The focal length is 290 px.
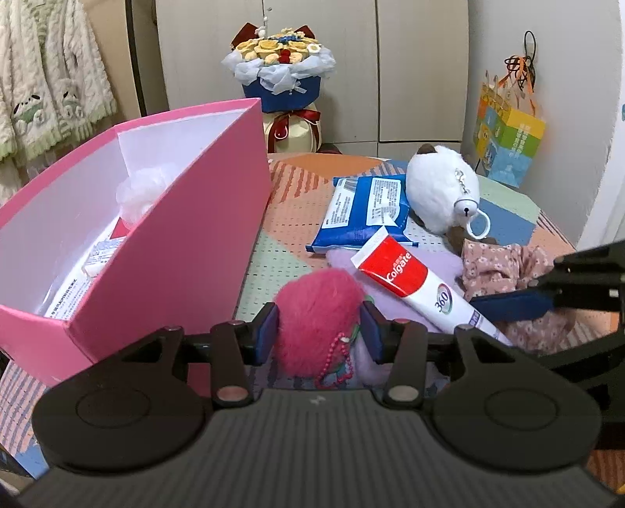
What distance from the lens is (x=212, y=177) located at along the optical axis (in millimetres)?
164

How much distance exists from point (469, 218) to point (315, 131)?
1.993 feet

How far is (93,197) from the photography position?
0.873 ft

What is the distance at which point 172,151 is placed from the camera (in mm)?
314

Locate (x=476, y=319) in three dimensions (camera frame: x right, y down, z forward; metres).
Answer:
(0.093, 0.045, 0.145)

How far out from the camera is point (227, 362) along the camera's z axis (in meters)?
0.08

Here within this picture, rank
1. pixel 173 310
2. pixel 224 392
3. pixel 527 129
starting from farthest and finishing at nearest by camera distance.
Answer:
1. pixel 527 129
2. pixel 173 310
3. pixel 224 392

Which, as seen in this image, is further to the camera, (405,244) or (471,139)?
(471,139)

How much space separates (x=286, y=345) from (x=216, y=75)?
92.0 cm

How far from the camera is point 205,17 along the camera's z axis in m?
0.66

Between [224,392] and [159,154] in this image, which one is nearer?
[224,392]

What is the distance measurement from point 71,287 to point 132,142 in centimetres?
19.8

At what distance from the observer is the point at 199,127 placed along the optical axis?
29.6cm

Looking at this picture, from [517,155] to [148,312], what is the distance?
760 millimetres

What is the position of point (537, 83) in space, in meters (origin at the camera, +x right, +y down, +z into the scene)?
(0.569, -0.404, 0.499)

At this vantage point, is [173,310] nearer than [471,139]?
Yes

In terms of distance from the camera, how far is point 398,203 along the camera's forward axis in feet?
0.90

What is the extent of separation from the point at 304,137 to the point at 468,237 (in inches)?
23.58

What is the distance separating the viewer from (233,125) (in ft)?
0.64

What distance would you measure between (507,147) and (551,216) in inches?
8.04

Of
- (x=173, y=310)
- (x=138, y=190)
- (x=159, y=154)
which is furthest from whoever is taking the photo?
(x=159, y=154)

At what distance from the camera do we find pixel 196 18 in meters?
0.66

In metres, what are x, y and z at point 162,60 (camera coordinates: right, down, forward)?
(-0.500, -0.592, 0.723)
